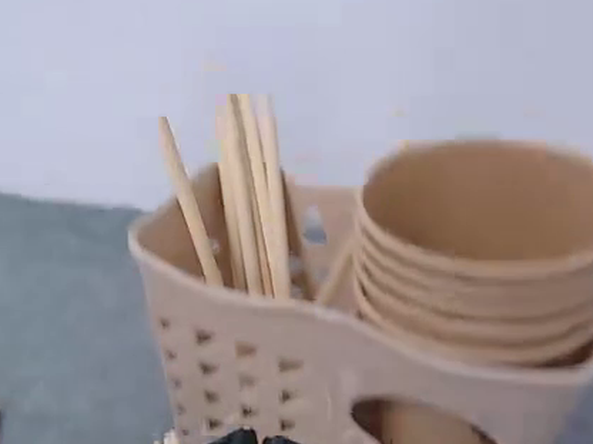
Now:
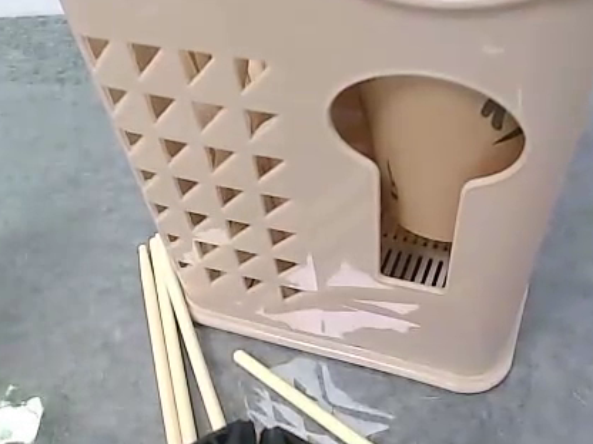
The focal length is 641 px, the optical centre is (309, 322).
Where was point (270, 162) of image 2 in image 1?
[291, 424]
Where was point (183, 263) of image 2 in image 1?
out of view
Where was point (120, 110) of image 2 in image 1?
[173, 364]
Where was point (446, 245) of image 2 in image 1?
out of view
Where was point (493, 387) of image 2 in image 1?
out of view
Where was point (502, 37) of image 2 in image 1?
[492, 397]
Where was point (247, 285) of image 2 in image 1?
out of view
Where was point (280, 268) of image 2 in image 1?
out of view
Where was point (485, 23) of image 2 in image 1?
[479, 386]
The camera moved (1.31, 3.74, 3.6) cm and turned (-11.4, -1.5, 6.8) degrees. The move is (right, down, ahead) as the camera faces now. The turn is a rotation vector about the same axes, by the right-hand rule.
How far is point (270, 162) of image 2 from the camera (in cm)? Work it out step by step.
Same point in image 1: (291, 424)
Lens distortion: small
Without the rotation = (291, 424) rotated by (11.4, 1.5, -6.8) degrees = (312, 296)
Disparity in y = 296 - 162 = 134 px
Pixels from centre = 296 - 322 = -26 px
Depth = (focal length × move down - pixels from centre × move ahead) / disparity = (641 × 3.74 - (-26) × 3.6) / 134 = (2397.34 - (-93.6)) / 134 = 2490.94 / 134 = 18.6 cm
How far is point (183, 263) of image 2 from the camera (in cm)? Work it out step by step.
Same point in image 1: out of view, so can't triangulate
Depth ≈ 25.0 cm
